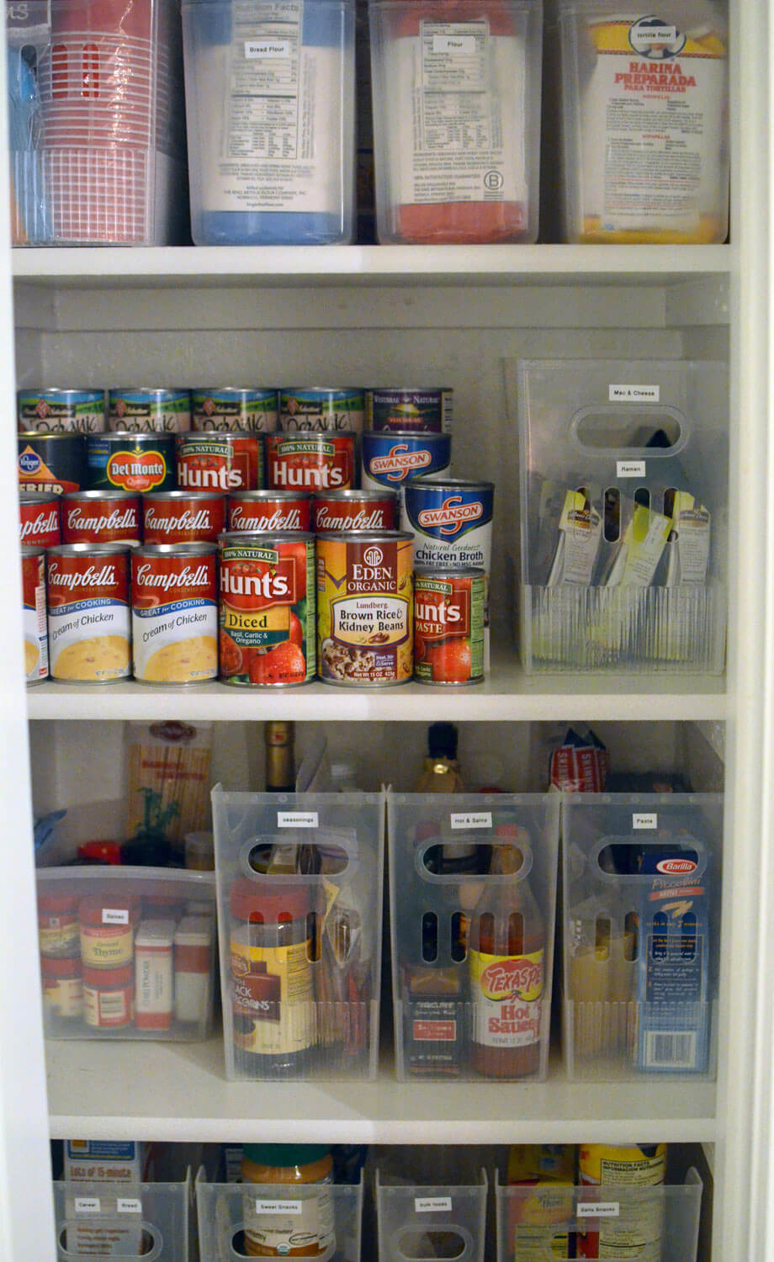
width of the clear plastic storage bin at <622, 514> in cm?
about 15 cm

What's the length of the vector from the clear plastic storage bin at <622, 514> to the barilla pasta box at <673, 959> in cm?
about 34 cm

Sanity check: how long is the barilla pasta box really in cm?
about 17 cm

